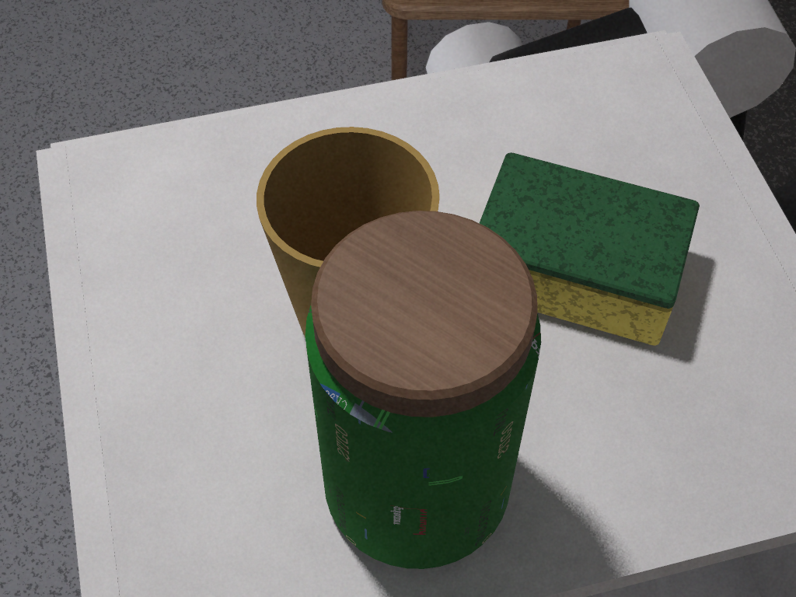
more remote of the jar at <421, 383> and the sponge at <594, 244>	sponge
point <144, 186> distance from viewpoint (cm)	55.2
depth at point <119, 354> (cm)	49.8
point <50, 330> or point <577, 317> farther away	point <50, 330>
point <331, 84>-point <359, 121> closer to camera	point <359, 121>
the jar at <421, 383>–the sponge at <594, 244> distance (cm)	18.4
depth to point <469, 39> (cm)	100.3
